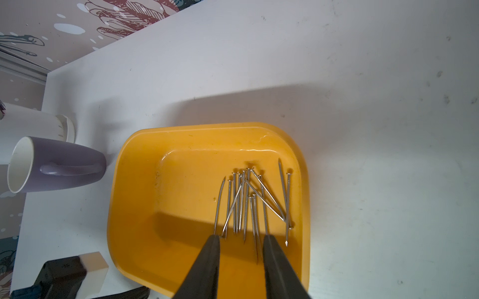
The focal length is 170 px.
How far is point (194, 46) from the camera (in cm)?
28.9
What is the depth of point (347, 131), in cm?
18.5
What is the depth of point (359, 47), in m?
0.192
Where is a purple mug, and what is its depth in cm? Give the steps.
Position in the image: (49, 164)
Edges: (54, 140), (58, 189)
Span in the image = sqrt((58 - 54)^2 + (189 - 140)^2) = 49 px
Physical span: about 7.6 cm
Distance = focal length * physical span / span in the image = 170 * 7.6 / 49 = 26.4 cm
